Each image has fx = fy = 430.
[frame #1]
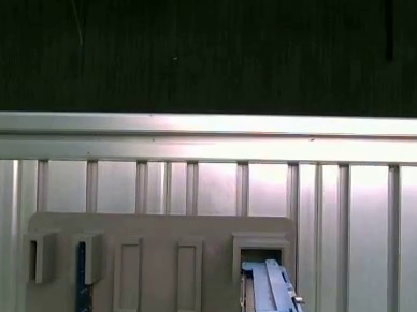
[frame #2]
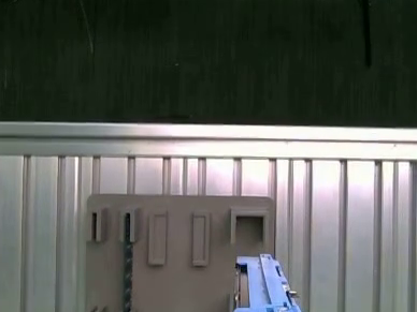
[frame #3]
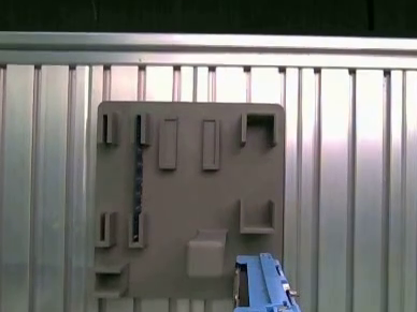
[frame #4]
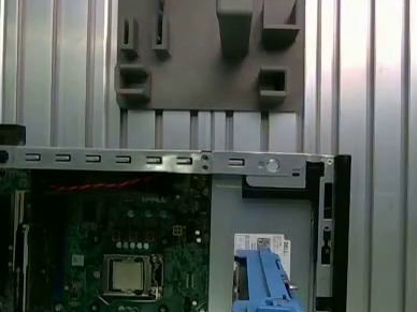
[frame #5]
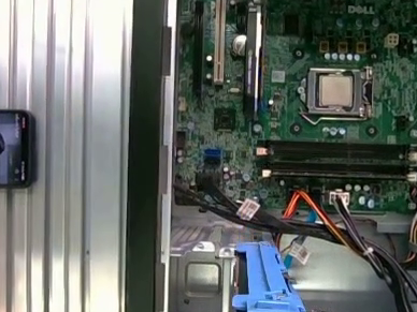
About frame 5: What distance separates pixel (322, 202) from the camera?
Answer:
I'd say 0.400 m.
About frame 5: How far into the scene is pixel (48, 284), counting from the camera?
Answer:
It's 0.456 m away.
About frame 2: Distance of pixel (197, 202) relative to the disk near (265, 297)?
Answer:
roughly 0.288 m
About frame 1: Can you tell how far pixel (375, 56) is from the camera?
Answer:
It's 1.078 m away.
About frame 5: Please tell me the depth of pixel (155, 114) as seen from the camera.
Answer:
Pixel (155, 114) sits about 0.272 m away.
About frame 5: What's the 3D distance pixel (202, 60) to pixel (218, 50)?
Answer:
Approximately 0.019 m.
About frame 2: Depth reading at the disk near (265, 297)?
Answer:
Somewhere near 0.180 m.
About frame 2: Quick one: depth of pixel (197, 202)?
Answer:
I'd say 0.465 m.
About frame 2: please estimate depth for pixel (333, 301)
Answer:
Its depth is about 0.459 m.
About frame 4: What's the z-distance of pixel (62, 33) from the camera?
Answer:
Approximately 0.498 m.
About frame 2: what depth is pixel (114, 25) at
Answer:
Approximately 1.293 m.
